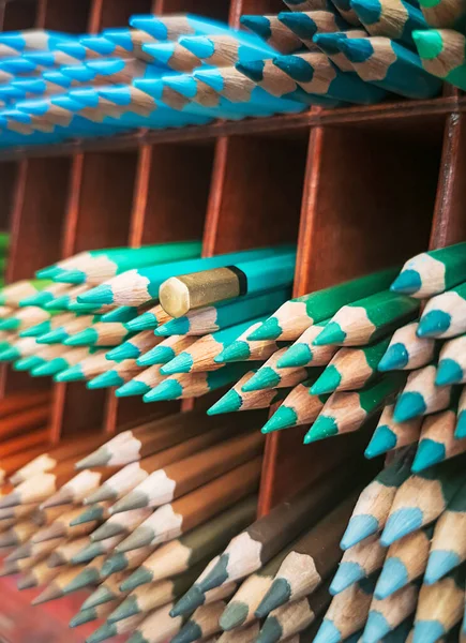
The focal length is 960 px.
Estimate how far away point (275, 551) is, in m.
0.20
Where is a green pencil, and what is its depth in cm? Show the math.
Pixel: (319, 307)
Edge pixels: (250, 339), (396, 270)
Apparent size = sqrt((396 - 250)^2 + (339 - 270)^2) = 161 px
Real size: about 3.4 cm
Distance from the camera = focal length * real size / apparent size = 960 * 3.4 / 161 = 20.3 cm
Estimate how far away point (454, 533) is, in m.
0.17
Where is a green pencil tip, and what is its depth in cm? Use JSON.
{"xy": [164, 391], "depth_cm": 20.6}
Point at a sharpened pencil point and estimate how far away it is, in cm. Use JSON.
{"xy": [401, 524], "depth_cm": 17.5}
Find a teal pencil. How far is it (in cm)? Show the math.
Pixel: (158, 274)
Edge pixels: (78, 300), (288, 247)
Apparent size = sqrt((288 - 78)^2 + (300 - 247)^2) = 217 px
Real size: about 4.8 cm
Distance from the camera = focal length * real size / apparent size = 960 * 4.8 / 217 = 21.2 cm
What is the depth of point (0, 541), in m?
0.24
